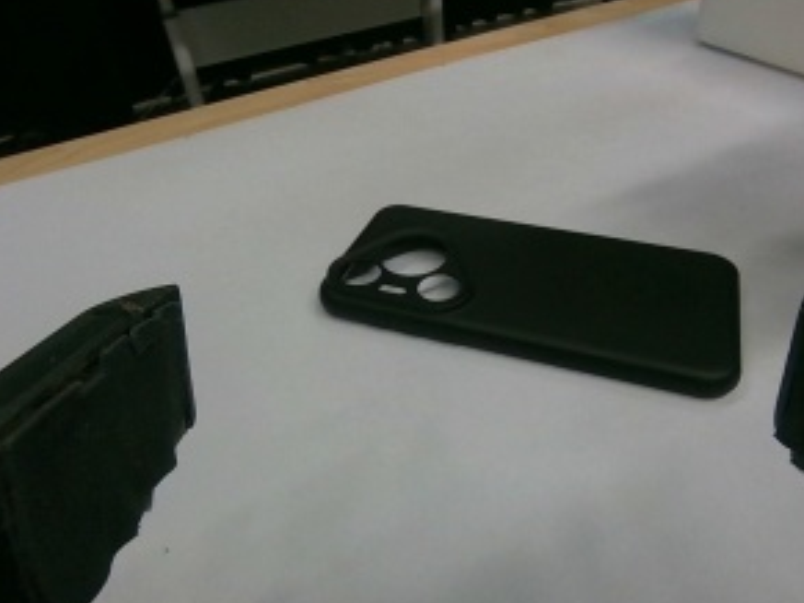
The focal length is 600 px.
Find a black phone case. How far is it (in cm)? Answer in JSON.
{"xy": [589, 302], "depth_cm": 23.6}
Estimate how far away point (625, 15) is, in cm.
56.0
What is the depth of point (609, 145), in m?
0.35
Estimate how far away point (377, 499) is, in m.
0.19
